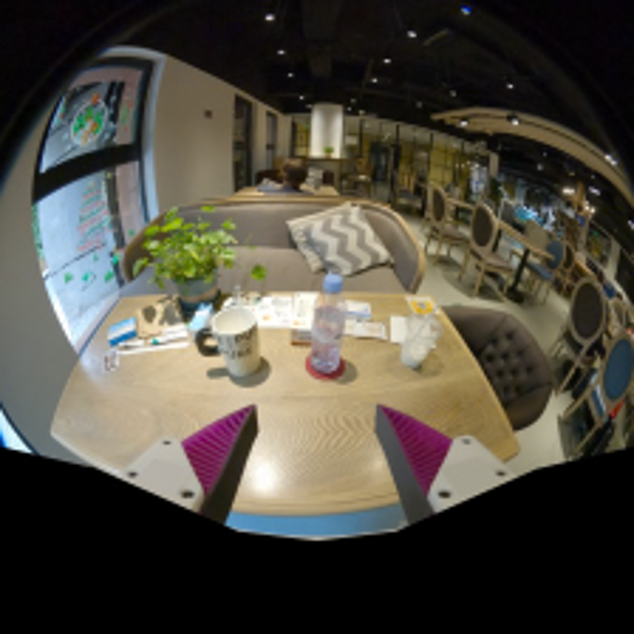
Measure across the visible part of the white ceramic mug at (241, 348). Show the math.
True size: about 13.5 cm
Edge pixels: (212, 319), (259, 365)
Apparent size = sqrt((259 - 212)^2 + (365 - 319)^2) = 66 px
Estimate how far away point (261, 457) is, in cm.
36.6
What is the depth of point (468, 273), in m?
2.800
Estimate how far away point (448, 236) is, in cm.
264.7
